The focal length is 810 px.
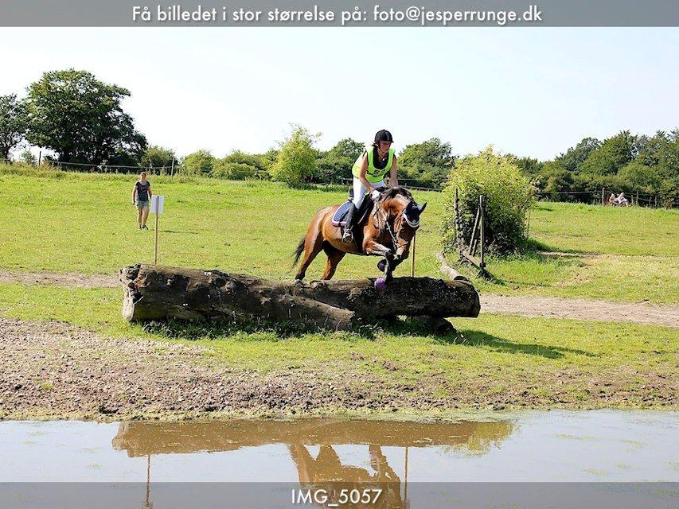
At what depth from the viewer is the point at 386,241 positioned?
13073mm

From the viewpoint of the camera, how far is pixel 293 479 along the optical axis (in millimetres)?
6885

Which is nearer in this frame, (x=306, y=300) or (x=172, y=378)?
(x=172, y=378)

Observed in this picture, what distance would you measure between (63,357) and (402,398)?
14.8 feet

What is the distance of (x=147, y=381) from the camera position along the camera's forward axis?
9789 millimetres

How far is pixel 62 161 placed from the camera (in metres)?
77.3

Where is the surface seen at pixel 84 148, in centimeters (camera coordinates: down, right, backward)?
(-1013, -2429, -7729)

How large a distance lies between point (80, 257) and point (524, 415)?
51.9 ft

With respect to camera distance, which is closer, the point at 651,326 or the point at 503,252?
the point at 651,326

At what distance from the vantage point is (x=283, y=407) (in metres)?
9.25

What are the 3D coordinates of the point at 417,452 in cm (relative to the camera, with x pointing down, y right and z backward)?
(191, 75, -785)

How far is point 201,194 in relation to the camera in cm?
3916

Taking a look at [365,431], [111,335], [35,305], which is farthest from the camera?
[35,305]

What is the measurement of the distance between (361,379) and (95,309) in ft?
20.4

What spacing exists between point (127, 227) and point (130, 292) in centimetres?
1620

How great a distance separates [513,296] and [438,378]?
962cm

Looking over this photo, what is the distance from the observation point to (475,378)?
10.8 metres

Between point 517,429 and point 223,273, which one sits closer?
point 517,429

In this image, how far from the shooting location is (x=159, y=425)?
27.7 ft

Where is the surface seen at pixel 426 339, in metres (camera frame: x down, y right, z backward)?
(1.38, 1.40, -13.07)

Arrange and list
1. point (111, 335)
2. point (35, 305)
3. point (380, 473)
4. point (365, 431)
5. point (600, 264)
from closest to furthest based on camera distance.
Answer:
point (380, 473) → point (365, 431) → point (111, 335) → point (35, 305) → point (600, 264)

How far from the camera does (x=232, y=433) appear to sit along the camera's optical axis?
827cm

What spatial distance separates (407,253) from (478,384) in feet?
9.59
